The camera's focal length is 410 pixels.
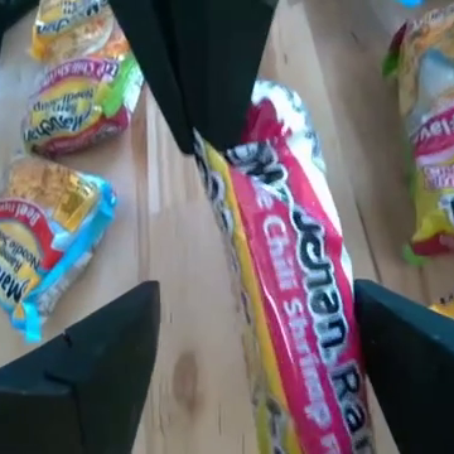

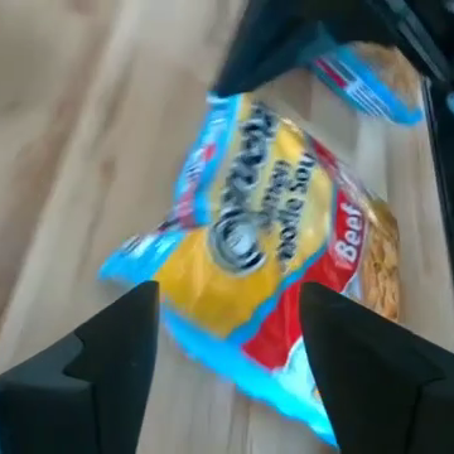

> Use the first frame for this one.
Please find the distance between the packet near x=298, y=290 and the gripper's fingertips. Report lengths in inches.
0.8 in
